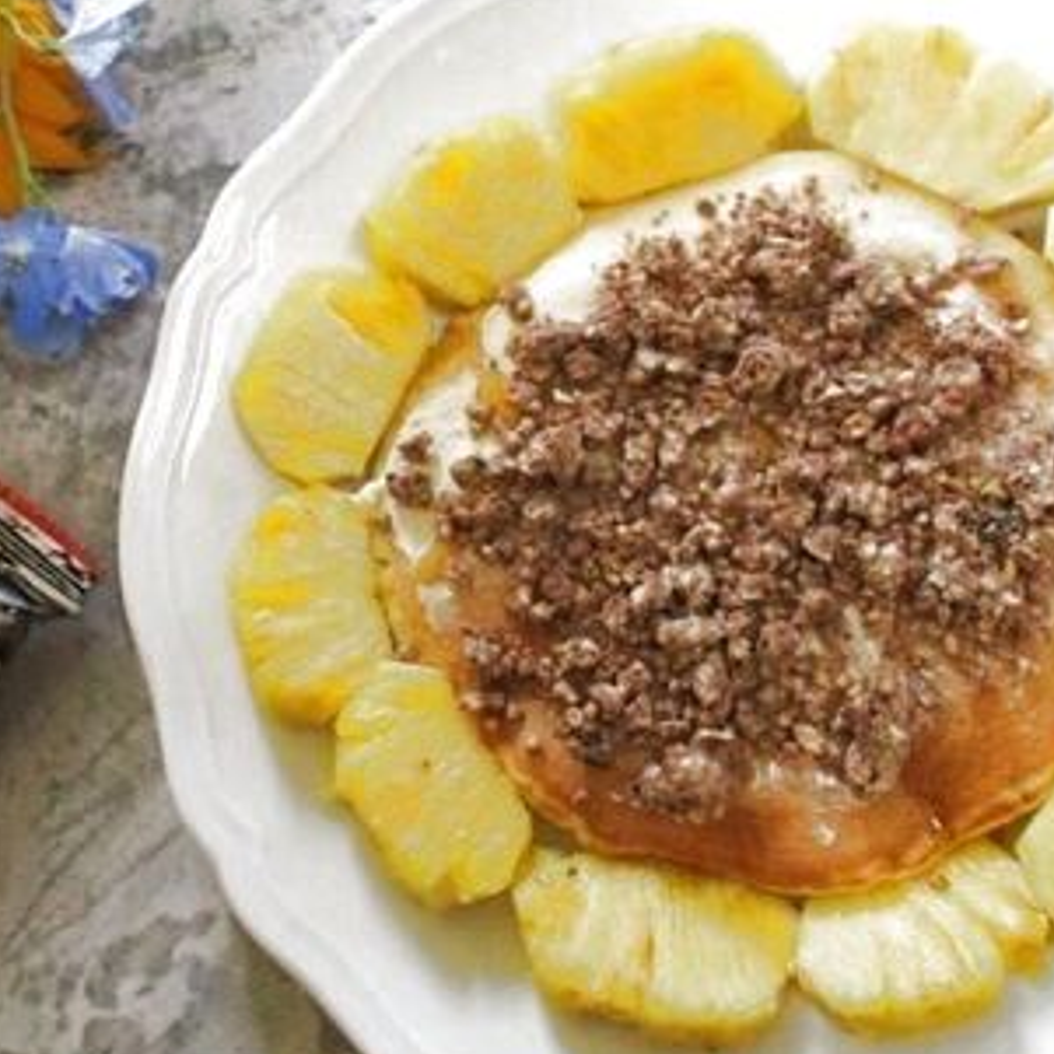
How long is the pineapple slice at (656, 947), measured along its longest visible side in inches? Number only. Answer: 2.0
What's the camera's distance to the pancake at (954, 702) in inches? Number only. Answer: 28.5
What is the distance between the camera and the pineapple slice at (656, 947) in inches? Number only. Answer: 27.9
